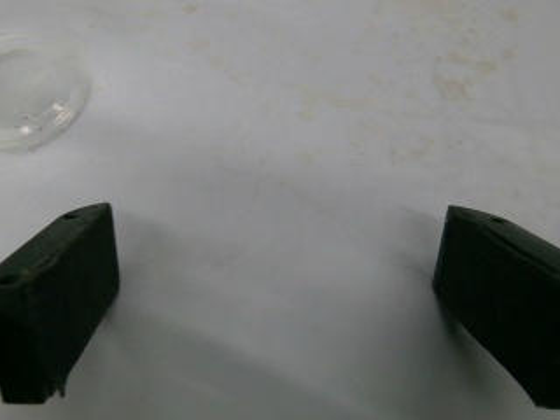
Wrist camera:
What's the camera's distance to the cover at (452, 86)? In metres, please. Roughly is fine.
0.14
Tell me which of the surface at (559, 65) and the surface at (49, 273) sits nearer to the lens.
surface at (49, 273)
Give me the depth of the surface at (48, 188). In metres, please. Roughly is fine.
0.11
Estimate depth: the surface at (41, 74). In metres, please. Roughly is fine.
0.13
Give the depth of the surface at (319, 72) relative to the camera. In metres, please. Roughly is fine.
0.14
